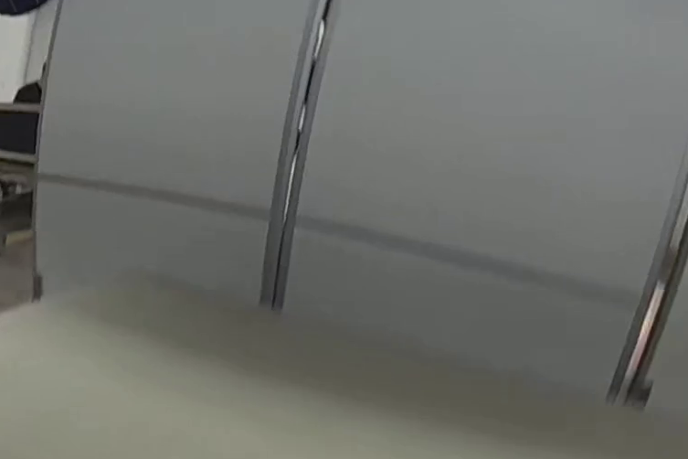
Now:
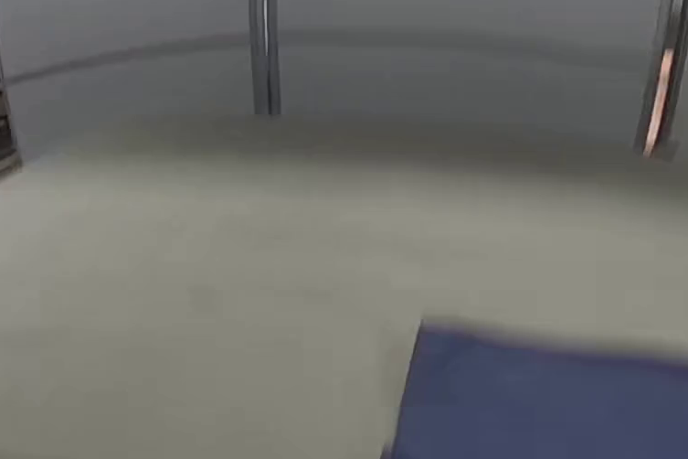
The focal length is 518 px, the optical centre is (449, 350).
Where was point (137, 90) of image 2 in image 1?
[158, 228]
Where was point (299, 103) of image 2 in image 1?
[305, 283]
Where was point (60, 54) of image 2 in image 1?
[95, 168]
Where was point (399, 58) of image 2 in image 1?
[406, 260]
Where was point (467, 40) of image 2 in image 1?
[471, 255]
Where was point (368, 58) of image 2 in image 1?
[377, 255]
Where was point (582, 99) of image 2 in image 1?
[570, 324]
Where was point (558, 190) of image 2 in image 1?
out of view
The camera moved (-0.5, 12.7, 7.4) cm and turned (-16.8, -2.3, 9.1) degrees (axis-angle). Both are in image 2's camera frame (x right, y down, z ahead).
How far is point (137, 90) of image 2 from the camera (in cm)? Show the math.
Match in image 1: (158, 228)
Lens distortion: too large to triangulate
Depth by eye ≈ 117.6 cm
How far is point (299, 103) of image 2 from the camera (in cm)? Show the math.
Match in image 1: (305, 283)
Lens distortion: too large to triangulate
Depth by eye ≈ 122.4 cm
